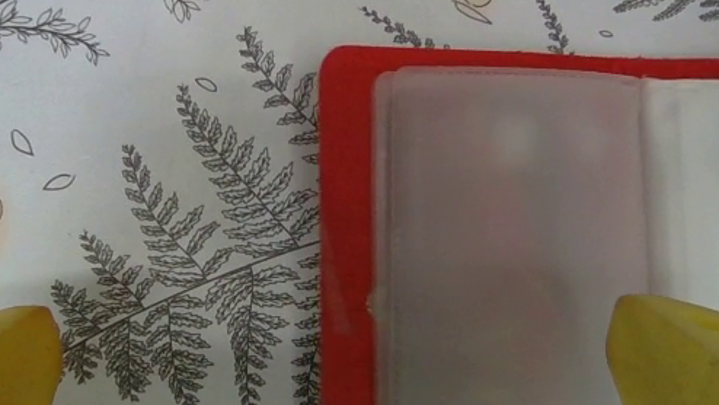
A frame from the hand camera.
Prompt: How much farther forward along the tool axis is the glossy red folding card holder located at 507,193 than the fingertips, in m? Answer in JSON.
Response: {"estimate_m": 0.032}

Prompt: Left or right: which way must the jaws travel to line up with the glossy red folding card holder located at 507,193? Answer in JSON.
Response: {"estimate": "right"}

